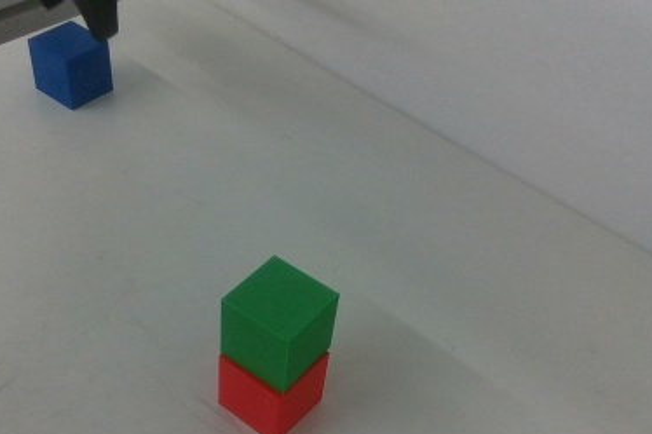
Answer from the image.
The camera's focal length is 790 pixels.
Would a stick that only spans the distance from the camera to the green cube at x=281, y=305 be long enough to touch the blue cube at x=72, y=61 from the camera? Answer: No.
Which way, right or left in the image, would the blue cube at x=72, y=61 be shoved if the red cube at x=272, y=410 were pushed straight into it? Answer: Left.
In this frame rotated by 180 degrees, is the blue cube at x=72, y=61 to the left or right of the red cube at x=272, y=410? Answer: Right.
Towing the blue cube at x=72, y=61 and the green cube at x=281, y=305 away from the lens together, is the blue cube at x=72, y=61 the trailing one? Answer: No.
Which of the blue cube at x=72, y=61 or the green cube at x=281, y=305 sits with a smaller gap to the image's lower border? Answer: The green cube.
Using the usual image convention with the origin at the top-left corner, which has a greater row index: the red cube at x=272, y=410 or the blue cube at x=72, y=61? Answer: The red cube.
